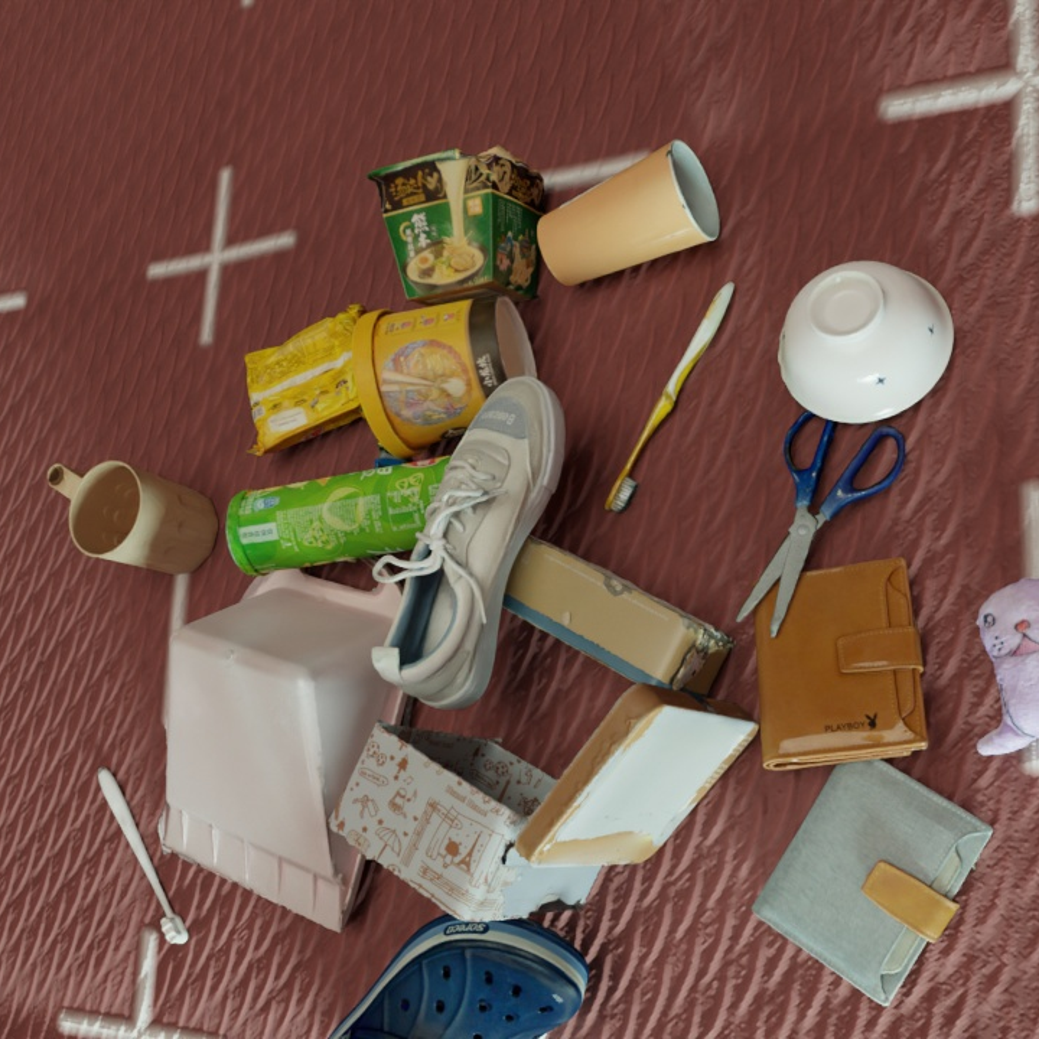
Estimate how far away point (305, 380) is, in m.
1.120
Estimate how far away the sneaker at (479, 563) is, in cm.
91.1
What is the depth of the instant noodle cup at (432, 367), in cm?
103.3
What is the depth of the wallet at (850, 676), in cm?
86.2
